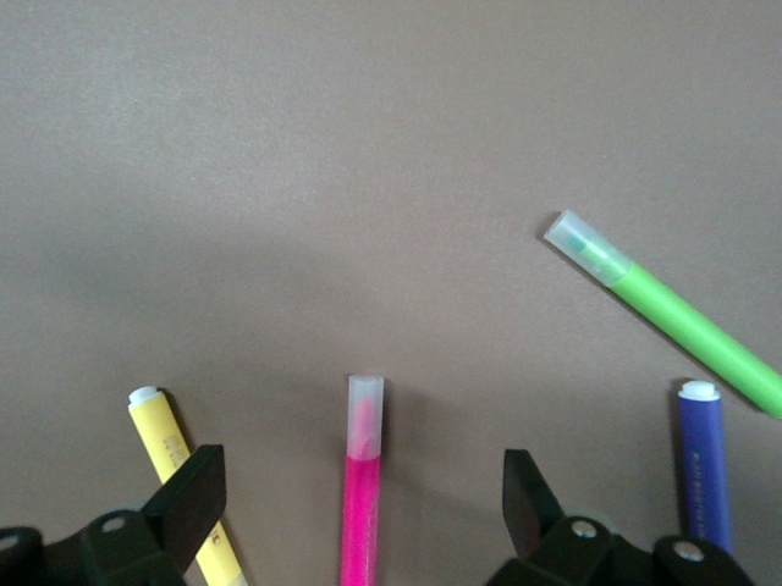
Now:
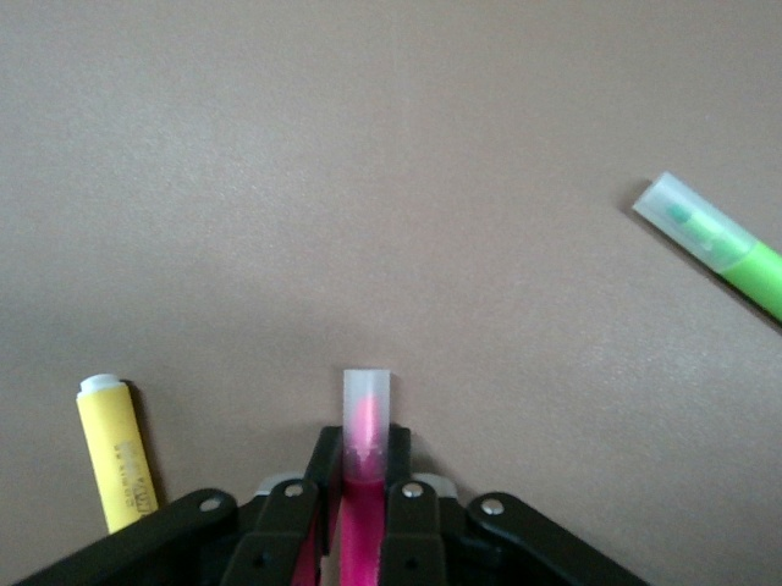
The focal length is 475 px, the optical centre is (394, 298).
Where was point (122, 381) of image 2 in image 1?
[159, 390]
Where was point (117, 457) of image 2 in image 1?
[166, 448]
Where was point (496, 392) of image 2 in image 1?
[443, 382]
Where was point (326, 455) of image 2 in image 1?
on the gripper
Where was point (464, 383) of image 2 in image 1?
[419, 377]
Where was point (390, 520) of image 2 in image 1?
on the gripper
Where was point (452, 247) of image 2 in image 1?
[405, 272]
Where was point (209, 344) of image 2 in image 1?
[222, 358]
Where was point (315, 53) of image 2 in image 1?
[281, 107]
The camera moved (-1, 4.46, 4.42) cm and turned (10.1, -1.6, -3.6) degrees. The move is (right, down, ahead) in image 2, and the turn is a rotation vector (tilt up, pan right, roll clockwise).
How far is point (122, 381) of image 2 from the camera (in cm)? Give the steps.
Match in image 1: (159, 390)
Lens distortion: small
Corrected for the turn = (159, 390) rotated by (-10.1, 1.6, 3.6) degrees = (156, 463)
Disparity in y = 463 − 381 = 82 px
Pixels from centre = 463 − 298 = 165 px
Depth = (focal length × move down − pixels from centre × move ahead) / disparity = (475 × 4.46 − 165 × 4.42) / 82 = (2118.5 − 729.3) / 82 = 1389.2 / 82 = 16.9 cm
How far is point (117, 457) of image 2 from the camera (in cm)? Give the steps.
Match in image 1: (166, 448)
Lens distortion: small
Corrected for the turn = (166, 448) rotated by (-10.1, 1.6, 3.6) degrees = (154, 528)
Disparity in y = 528 − 457 = 71 px
Pixels from centre = 528 − 298 = 230 px
Depth = (focal length × move down − pixels from centre × move ahead) / disparity = (475 × 4.46 − 230 × 4.42) / 71 = (2118.5 − 1016.6) / 71 = 1101.9 / 71 = 15.5 cm
